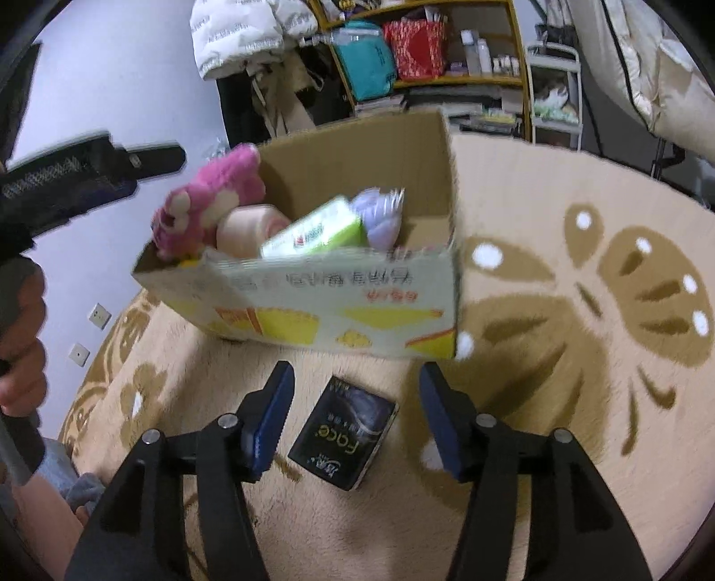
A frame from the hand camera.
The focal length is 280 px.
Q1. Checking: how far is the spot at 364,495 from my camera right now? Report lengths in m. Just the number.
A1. 0.140

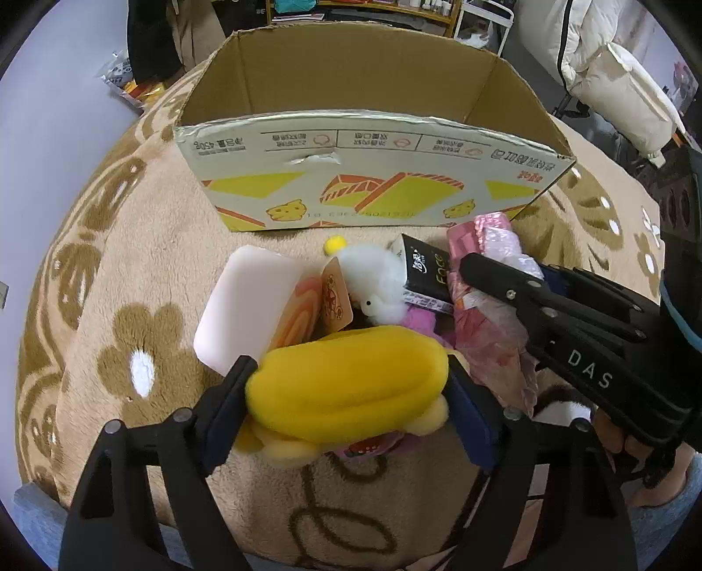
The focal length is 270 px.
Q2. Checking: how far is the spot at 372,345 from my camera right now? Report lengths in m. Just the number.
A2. 0.094

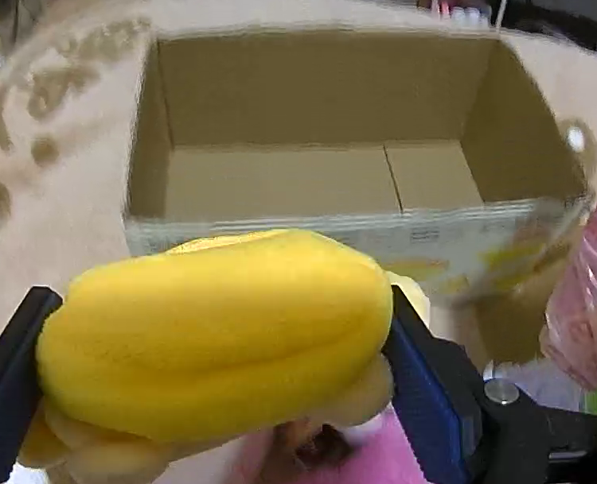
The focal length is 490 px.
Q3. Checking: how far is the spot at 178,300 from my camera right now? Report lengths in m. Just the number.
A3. 0.085

